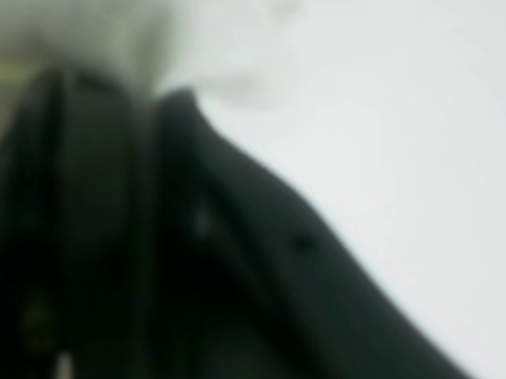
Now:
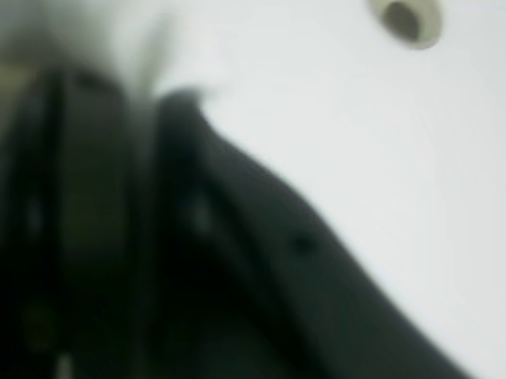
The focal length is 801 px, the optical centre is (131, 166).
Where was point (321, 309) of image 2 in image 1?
on the gripper
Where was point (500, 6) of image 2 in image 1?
out of view
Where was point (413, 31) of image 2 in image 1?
out of view
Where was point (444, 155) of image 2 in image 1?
out of view
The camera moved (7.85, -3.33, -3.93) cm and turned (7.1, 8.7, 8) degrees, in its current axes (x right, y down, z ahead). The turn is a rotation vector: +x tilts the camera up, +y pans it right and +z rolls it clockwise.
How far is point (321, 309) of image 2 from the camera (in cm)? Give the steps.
In image 1: it moves with the camera, so can't triangulate
Depth by eye ≈ 7.5 cm
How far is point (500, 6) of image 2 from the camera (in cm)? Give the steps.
In image 1: out of view, so can't triangulate
Depth by eye ≈ 57.3 cm
